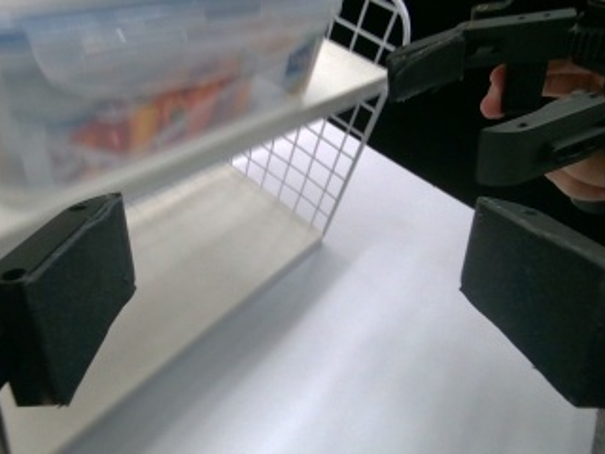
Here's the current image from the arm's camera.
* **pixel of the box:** [104, 86]
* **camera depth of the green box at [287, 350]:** green box not visible
